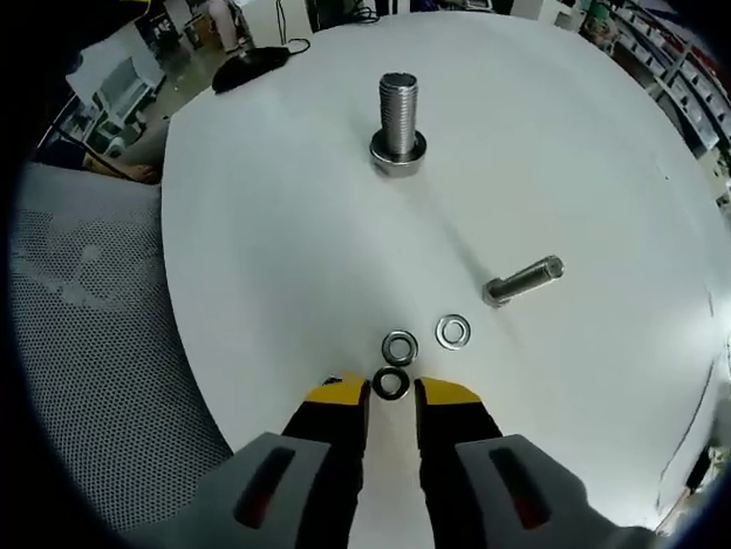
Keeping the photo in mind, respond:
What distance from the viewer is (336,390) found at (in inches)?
3.72

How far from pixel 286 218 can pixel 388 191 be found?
2.69 inches

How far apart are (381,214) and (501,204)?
0.083 m

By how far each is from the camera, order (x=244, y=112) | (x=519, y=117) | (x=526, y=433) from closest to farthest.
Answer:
(x=526, y=433), (x=519, y=117), (x=244, y=112)

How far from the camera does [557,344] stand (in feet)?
0.388

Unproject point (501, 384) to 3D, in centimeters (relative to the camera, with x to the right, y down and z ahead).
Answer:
(7.9, 6.5, 11.7)

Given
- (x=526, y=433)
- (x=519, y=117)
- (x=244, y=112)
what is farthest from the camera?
(x=244, y=112)

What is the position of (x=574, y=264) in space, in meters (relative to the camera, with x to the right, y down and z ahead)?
(0.150, -0.007, 0.129)

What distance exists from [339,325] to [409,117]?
0.388 ft

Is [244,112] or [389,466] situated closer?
[389,466]

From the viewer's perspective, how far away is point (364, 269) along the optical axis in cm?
14.0

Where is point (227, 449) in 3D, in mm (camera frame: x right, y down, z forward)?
(-99, 122, 119)

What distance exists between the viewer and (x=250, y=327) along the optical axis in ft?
0.449

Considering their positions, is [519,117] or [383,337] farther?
[519,117]

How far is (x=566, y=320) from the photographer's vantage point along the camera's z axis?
12.1 cm

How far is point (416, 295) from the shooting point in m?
0.134

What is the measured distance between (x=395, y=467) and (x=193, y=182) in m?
0.271

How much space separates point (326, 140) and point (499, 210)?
0.137 meters

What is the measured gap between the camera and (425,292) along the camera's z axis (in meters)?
0.134

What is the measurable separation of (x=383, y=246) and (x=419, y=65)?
0.744 ft

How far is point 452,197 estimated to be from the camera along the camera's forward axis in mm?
147

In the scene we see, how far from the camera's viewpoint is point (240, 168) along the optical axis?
17.0 cm
